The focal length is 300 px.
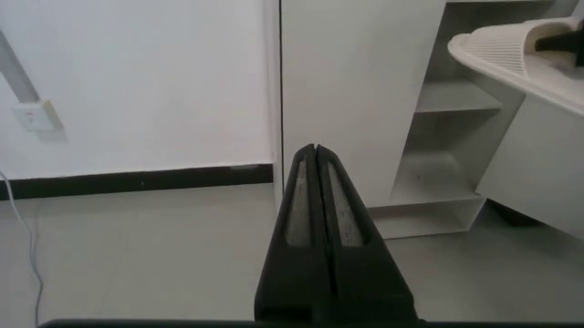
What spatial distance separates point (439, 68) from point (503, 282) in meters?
0.517

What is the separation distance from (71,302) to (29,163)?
1.237 ft

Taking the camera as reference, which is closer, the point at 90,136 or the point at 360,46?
the point at 360,46

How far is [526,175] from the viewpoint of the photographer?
0.580 meters

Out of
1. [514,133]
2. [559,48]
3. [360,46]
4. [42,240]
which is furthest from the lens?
[42,240]

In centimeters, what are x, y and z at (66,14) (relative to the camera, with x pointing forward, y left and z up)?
(57.2, 43.8, 29.9)

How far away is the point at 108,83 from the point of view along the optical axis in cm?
65.4

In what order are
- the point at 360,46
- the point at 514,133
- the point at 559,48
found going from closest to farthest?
the point at 559,48 < the point at 360,46 < the point at 514,133

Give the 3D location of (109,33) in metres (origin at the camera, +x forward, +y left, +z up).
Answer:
(0.599, 0.369, 0.273)

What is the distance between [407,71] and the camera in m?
0.460

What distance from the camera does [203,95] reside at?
0.697 metres

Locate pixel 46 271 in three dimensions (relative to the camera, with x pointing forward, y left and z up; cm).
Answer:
(65.2, 54.6, -23.5)

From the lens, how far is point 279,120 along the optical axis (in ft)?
1.551

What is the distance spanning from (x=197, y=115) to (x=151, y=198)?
0.877 feet

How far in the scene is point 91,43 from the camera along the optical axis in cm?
60.5

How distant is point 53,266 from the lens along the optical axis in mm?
662

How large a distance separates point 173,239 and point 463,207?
0.721 meters

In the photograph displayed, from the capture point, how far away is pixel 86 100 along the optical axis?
2.194ft

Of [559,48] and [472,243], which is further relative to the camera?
[472,243]

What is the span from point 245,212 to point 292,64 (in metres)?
0.456

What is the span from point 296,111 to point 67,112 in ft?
1.858

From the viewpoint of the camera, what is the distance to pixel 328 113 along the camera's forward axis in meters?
0.481

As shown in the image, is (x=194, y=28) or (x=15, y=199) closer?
(x=194, y=28)
